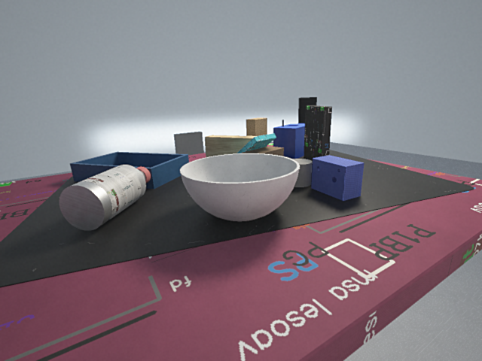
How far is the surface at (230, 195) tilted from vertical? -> 15 degrees.
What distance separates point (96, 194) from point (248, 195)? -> 7.0 in.
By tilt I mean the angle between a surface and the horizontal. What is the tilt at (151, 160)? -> 90 degrees.
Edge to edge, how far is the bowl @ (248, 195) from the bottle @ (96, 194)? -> 3.1 in.
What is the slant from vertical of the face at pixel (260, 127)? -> 0 degrees.
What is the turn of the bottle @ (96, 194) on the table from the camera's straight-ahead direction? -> 9 degrees.
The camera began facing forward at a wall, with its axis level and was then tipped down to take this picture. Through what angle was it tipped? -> 17 degrees.
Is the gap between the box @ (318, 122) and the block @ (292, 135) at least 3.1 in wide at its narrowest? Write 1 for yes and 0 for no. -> 0
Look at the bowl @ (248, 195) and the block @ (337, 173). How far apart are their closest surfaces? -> 2.5 in.
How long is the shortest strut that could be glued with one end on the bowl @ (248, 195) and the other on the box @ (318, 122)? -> 5.3 in.
